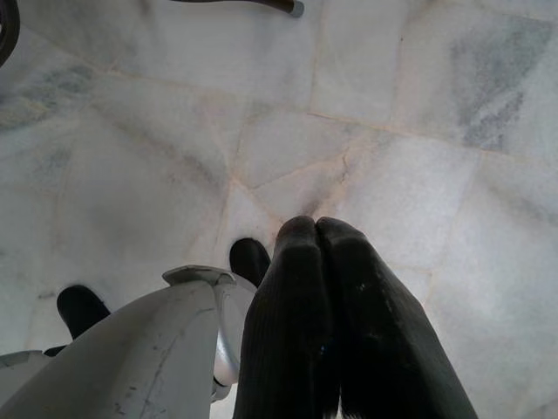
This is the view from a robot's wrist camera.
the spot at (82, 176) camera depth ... 66.0 cm
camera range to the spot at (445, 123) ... 63.7 cm
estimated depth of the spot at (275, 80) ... 65.1 cm
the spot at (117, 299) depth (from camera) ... 64.4 cm
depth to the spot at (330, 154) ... 64.0 cm
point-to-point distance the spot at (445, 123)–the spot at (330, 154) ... 21.9 cm
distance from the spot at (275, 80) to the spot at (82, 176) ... 40.6 cm
